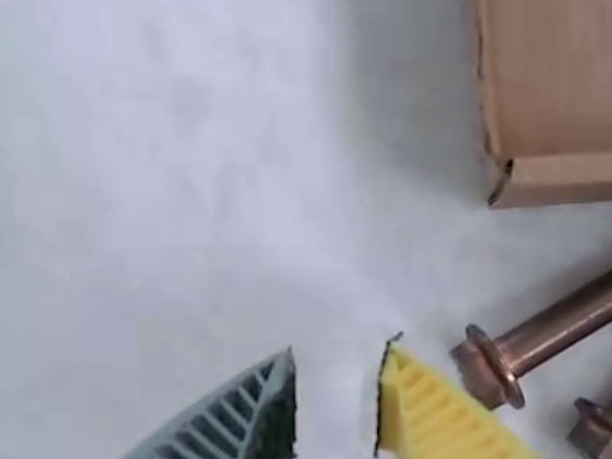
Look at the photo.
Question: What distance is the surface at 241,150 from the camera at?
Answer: It's roughly 17.6 cm from the lens.

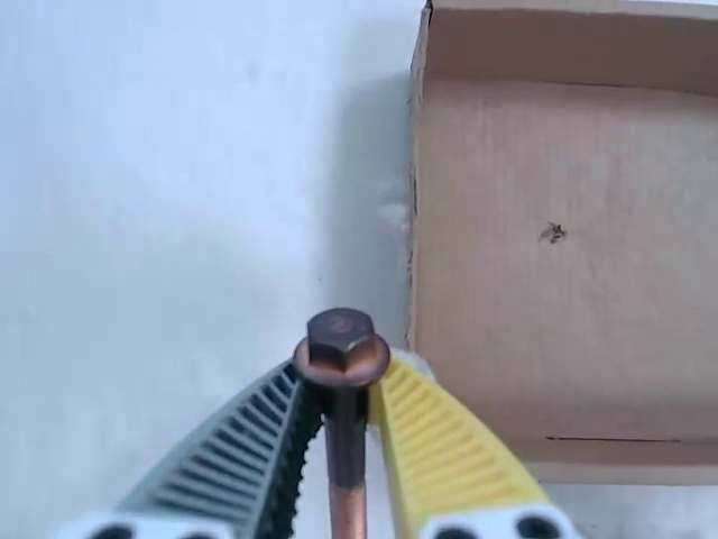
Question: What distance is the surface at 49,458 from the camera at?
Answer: It's roughly 18.1 cm from the lens.

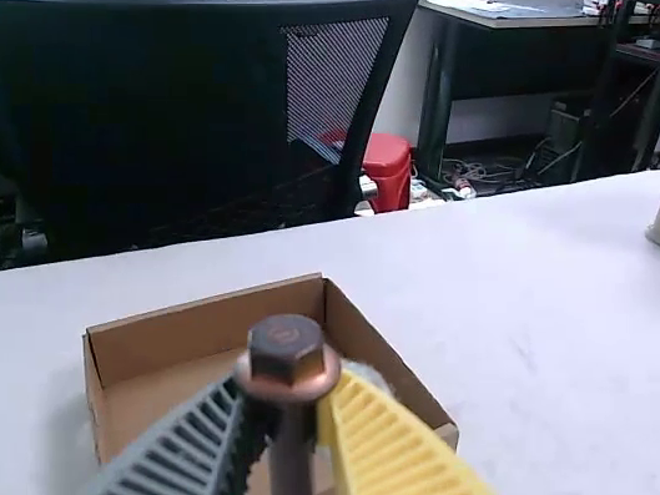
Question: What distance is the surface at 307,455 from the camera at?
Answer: It's roughly 11.6 cm from the lens.

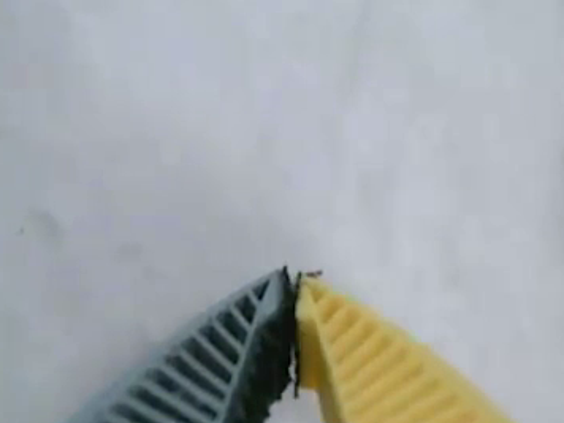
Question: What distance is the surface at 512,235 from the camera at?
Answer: It's roughly 14.0 cm from the lens.

